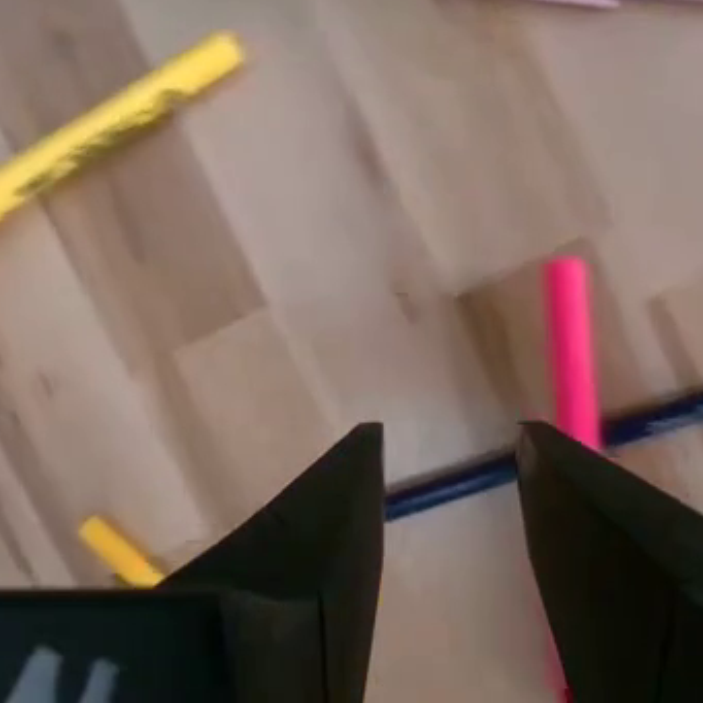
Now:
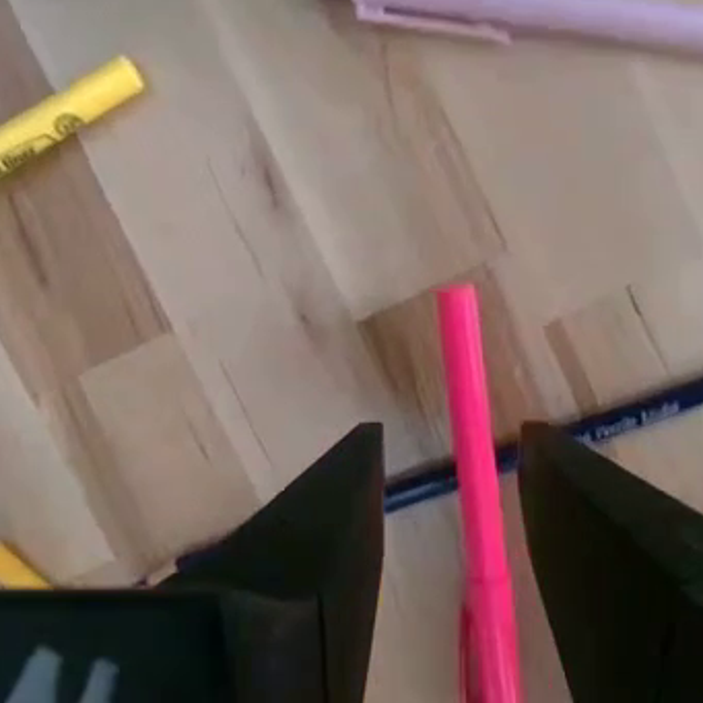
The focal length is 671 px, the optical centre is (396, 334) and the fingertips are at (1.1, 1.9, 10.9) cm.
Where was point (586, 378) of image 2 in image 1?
[689, 355]
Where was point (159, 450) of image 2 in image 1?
[252, 427]
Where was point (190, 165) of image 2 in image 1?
[288, 138]
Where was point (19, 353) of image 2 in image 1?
[116, 329]
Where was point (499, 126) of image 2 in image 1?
[604, 95]
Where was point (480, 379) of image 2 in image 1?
[584, 354]
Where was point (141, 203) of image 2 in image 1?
[238, 176]
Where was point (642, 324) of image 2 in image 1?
out of view
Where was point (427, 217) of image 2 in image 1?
[527, 189]
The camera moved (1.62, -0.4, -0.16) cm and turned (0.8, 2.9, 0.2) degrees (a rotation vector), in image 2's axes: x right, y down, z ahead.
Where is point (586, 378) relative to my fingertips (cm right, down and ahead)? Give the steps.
Same point in image 1: (689, 355)
Lens distortion: small
Without the rotation = (689, 355) rotated by (-0.8, -2.9, -0.2) degrees = (650, 363)
Parallax in x = 650 - 586 = 64 px
Pixels from centre = 650 - 396 = 254 px
Depth = (focal length * move right - pixels from centre * move ahead) / parallax = (671 * 1.62 - 254 * (-0.16)) / 64 = (1087.02 - (-40.64)) / 64 = 1127.66 / 64 = 17.6 cm
Right of the camera = (x - centre x) * depth / focal length = (586 - 396) * 17.6 / 671 = 5.0 cm
Down from the camera = (y - centre y) * depth / focal length = (378 - 334) * 17.6 / 671 = 1.2 cm
From the fingertips = (right, down, depth) - fingertips = (5.0, 1.2, 17.6) - (1.1, 1.9, 10.9) = (3.9, -0.7, 6.7) cm
Between the fingers? no
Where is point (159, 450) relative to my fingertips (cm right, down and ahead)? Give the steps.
Same point in image 1: (252, 427)
Lens distortion: small
Without the rotation = (252, 427) rotated by (-0.8, -2.9, -0.2) degrees = (216, 438)
Parallax in x = 216 - 159 = 57 px
Pixels from centre = 216 - 396 = -180 px
Depth = (focal length * move right - pixels from centre * move ahead) / parallax = (671 * 1.62 - (-180) * (-0.16)) / 57 = (1087.02 - 28.8) / 57 = 1058.22 / 57 = 18.6 cm
Right of the camera = (x - centre x) * depth / focal length = (159 - 396) * 18.6 / 671 = -6.6 cm
Down from the camera = (y - centre y) * depth / focal length = (450 - 334) * 18.6 / 671 = 3.2 cm
From the fingertips = (right, down, depth) - fingertips = (-6.6, 3.2, 18.6) - (1.1, 1.9, 10.9) = (-7.7, 1.3, 7.7) cm
Between the fingers? no
